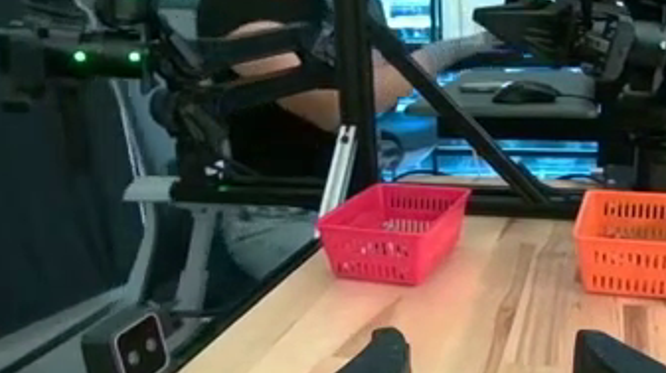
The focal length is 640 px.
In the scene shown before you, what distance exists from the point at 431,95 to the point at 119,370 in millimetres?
468

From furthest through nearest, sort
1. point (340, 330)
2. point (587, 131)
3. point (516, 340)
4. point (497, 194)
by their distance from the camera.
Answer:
point (587, 131) → point (497, 194) → point (340, 330) → point (516, 340)

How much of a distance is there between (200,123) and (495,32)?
1.495 feet

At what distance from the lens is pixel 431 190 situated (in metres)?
0.69

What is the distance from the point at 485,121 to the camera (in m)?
1.19

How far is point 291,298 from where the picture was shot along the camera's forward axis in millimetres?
583

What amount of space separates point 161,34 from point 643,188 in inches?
23.60

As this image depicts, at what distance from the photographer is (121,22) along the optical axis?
2.619 ft

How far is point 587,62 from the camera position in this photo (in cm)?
55.6

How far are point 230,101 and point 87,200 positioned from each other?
6.469ft

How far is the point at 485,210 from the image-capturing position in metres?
0.77

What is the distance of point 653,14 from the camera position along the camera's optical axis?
1.969 feet

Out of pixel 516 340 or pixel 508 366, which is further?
pixel 516 340

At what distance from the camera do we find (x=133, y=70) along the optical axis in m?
0.78

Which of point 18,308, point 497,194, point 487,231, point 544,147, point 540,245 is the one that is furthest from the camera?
point 18,308

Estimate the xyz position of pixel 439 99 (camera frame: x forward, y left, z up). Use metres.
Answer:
(0.749, -0.127, 0.101)

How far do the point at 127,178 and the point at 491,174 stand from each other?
2.17 m

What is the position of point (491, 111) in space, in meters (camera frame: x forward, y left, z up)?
(1.187, -0.299, 0.141)

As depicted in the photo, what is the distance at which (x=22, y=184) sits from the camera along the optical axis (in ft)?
8.01

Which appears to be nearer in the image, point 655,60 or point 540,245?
point 655,60

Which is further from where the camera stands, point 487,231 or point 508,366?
point 487,231

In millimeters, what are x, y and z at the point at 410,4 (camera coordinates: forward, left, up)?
(3307, -404, 915)

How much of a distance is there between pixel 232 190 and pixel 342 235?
34.5 cm
